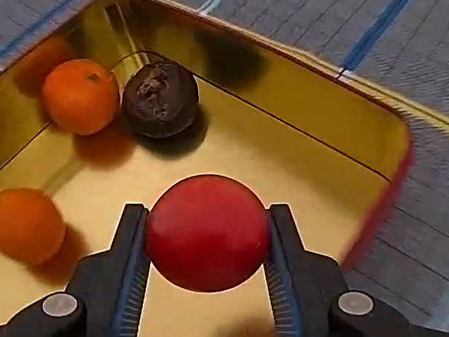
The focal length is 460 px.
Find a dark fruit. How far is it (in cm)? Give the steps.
Location: (161, 98)
Opposite edges: (160, 61), (160, 138)
Apparent span = 138 - 61 = 77 px
Actual span ≈ 3.7 cm
Distance from the camera = focal length · actual span / apparent span = 460 · 3.7 / 77 = 22.1 cm
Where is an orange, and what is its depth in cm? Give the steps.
Location: (79, 95)
Opposite edges: (48, 113), (115, 79)
Apparent span = √((115 - 48)² + (113 - 79)²) = 75 px
Actual span ≈ 3.8 cm
Distance from the camera = focal length · actual span / apparent span = 460 · 3.8 / 75 = 23.3 cm
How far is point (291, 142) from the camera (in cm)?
21.2
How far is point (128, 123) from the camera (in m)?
0.24
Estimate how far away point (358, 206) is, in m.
0.18
